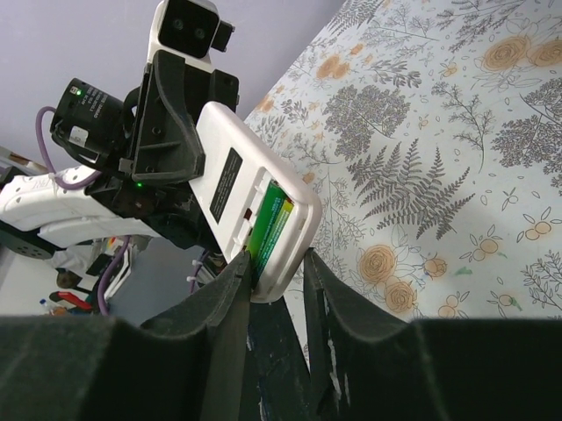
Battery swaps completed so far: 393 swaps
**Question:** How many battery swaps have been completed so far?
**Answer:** So far, 393 swaps have been completed.

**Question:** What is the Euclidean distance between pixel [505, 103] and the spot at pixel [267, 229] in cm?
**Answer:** about 28.3 cm

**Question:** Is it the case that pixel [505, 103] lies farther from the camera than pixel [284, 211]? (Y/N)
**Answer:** Y

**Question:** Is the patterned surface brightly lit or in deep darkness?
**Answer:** The patterned surface is brightly lit.

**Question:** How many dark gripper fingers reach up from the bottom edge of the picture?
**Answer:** Two dark gripper fingers reach up from the bottom edge.

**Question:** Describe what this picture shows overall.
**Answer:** A robot arm holds a white device with an open compartment above a surface patterned with ferns and flowers, while another gripper's dark fingers reach in from below.

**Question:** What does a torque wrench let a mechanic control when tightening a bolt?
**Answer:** It lets the mechanic control how much twisting force is applied to the bolt.

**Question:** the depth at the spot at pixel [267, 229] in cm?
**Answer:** about 14.4 cm

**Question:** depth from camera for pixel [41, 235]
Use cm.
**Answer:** about 48.8 cm

